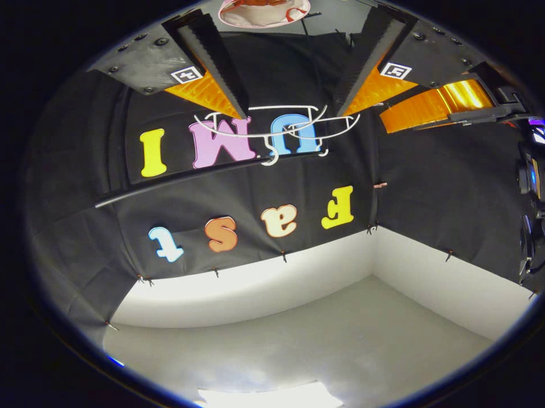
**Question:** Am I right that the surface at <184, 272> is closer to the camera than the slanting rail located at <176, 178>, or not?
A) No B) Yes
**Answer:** A

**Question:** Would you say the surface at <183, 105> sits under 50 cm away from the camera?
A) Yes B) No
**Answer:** B

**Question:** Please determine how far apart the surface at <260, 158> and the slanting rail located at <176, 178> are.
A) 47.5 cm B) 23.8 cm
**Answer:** B

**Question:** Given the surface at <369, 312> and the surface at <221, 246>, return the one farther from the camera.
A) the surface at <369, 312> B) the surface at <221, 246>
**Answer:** A

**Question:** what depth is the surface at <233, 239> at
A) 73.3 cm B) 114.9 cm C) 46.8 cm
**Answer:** B

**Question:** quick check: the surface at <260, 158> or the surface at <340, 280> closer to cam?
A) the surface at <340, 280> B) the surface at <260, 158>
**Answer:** B

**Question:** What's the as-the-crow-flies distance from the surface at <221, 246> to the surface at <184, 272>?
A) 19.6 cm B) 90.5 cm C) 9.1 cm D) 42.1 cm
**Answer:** D

